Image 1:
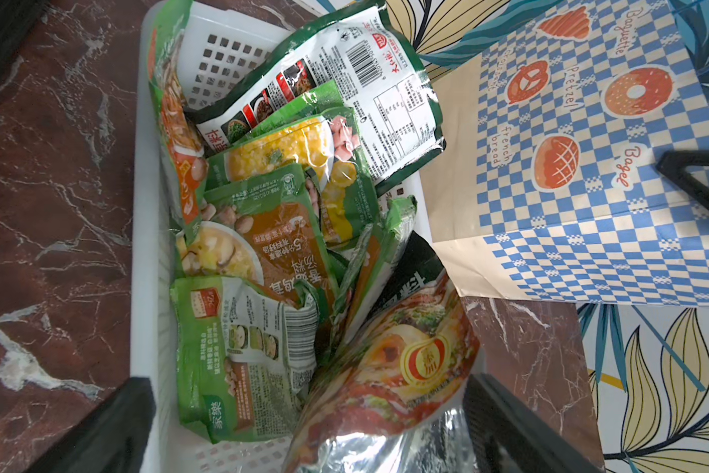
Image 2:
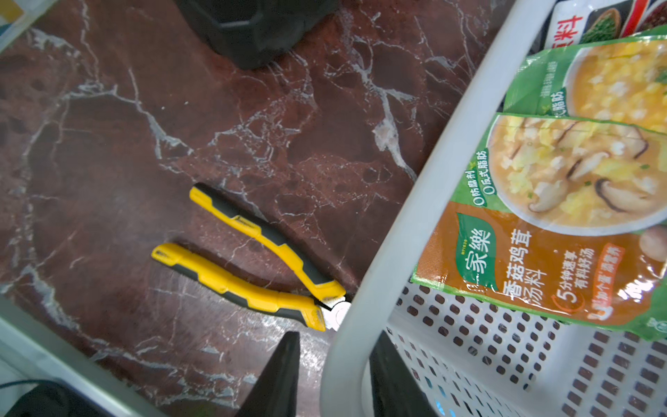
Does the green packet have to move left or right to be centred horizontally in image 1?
Right
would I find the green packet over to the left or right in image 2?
Right
